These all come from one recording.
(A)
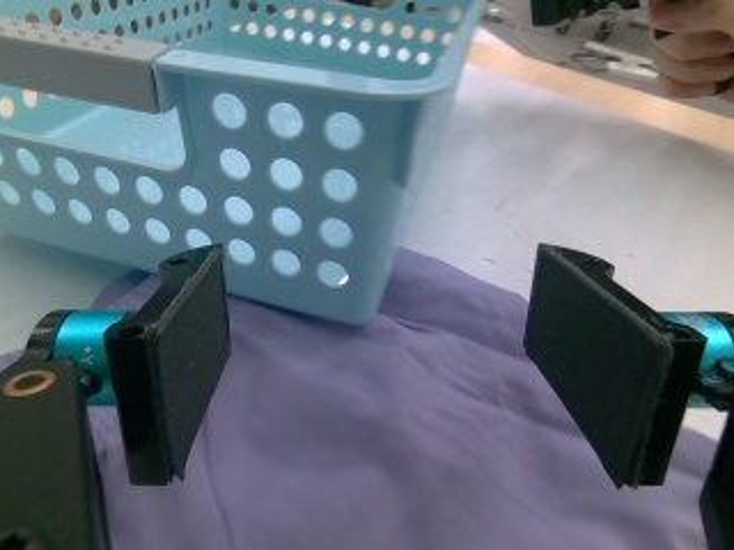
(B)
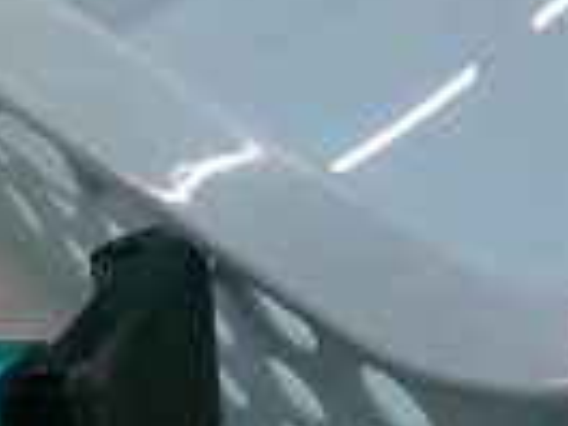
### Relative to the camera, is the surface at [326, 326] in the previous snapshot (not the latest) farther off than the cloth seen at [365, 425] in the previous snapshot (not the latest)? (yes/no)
Yes.

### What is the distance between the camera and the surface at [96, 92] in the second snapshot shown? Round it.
Around 3 in.

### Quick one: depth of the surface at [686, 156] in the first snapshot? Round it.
Somewhere near 14 in.

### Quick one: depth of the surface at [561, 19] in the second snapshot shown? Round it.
Approximately 8 in.

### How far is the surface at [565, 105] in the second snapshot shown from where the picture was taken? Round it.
It's about 8 in away.

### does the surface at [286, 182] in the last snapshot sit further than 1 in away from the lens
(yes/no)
Yes.

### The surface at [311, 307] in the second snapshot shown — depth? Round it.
Estimated at 3 in.

